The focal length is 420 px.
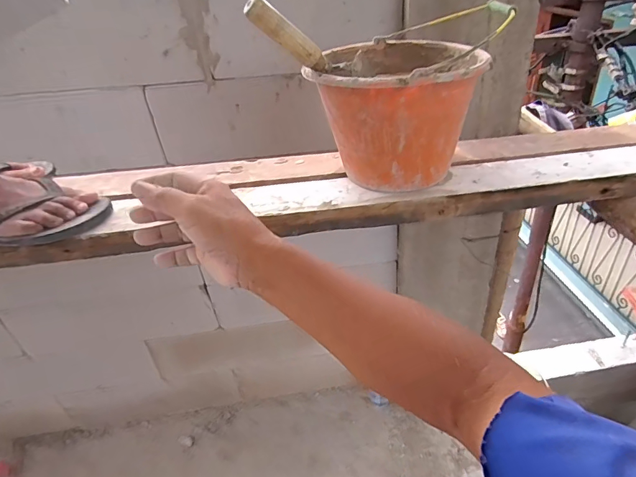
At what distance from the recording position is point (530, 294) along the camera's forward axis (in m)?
2.564

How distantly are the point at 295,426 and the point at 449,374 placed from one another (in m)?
1.374

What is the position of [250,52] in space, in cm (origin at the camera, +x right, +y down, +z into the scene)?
(-14.6, -41.7, 93.8)

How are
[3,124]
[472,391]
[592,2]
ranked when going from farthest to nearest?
[592,2], [3,124], [472,391]

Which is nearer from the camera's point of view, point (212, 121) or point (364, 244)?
point (212, 121)

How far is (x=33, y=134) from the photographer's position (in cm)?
101.2

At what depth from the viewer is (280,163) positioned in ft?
2.666

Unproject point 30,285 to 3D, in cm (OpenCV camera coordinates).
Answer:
(-84.6, 13.7, 135.0)

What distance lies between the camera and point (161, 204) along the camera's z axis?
0.374 metres

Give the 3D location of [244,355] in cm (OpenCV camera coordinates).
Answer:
(-25.3, 41.5, 153.4)

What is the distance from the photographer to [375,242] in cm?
127.4

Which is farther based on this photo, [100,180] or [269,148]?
[269,148]

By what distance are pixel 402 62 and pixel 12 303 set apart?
4.350 ft

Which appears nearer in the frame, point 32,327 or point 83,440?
point 32,327

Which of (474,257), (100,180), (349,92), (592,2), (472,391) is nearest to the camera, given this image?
(472,391)

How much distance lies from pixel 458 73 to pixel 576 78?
1.615m

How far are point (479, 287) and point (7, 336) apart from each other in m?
1.491

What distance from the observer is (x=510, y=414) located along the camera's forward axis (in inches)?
10.83

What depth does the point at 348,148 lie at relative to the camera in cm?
66.7

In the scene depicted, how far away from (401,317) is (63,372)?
1544 millimetres

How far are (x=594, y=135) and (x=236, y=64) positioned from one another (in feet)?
2.583

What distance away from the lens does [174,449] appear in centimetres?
152.2

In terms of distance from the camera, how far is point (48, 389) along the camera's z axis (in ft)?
5.100
